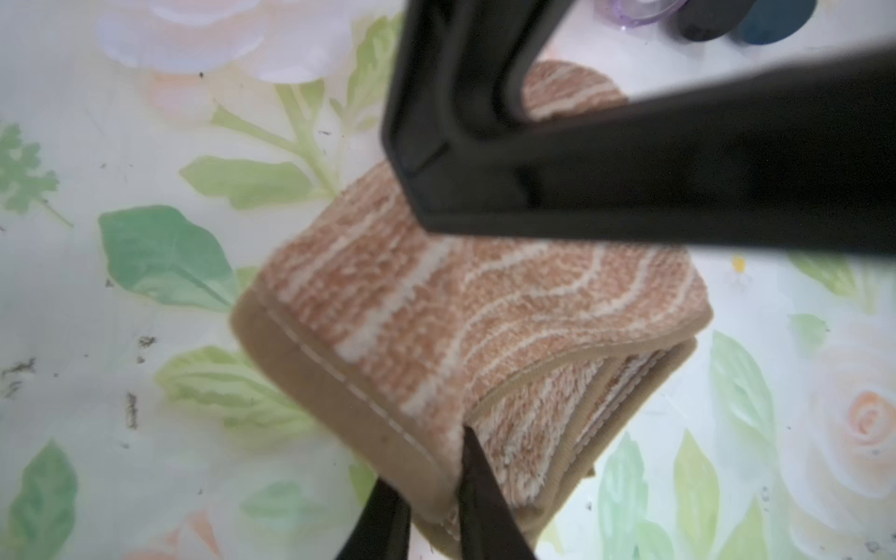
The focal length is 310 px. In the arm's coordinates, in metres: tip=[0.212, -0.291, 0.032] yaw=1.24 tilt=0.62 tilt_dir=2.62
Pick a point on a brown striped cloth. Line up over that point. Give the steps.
Brown striped cloth: at (549, 329)
Going straight down, the gripper lands at: (442, 451)
Offset right in the picture ≈ 0.028 m
Offset up in the picture ≈ 0.034 m
Picture right, in the arm's axes = (cos(yaw), sin(yaw)) = (cos(1.24), sin(1.24)) = (0.325, 0.946)
Picture up, in the arm's axes = (-sin(yaw), cos(yaw)) = (-0.946, 0.325)
Move = offset right * picture right + offset up * picture up = 0.028 * (0.325, 0.946) + 0.034 * (-0.946, 0.325) = (-0.023, 0.038) m
Target = tip + move = (0.212, -0.291) + (-0.023, 0.038) = (0.189, -0.253) m
Distance to move = sqrt((-0.023)^2 + 0.038^2) = 0.044 m
Lined up already (within 0.02 m)? 0.044 >= 0.02, so no
